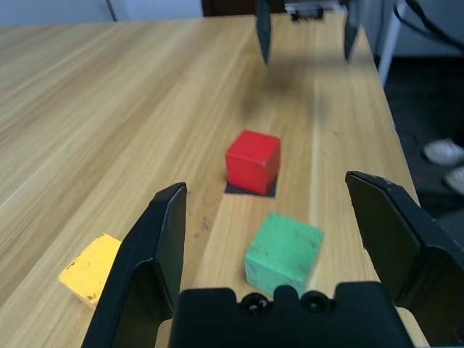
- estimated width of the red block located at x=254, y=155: 2.1 inches
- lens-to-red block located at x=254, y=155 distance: 9.9 inches
